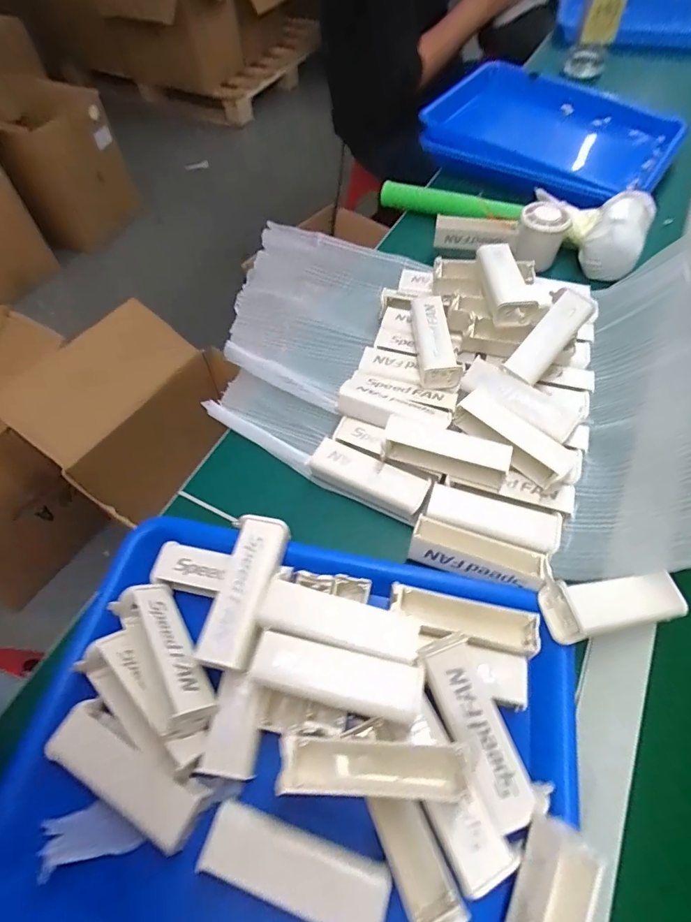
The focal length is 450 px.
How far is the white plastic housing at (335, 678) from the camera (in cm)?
28.5
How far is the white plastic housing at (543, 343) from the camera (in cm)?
39.8
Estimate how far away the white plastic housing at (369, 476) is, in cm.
39.2
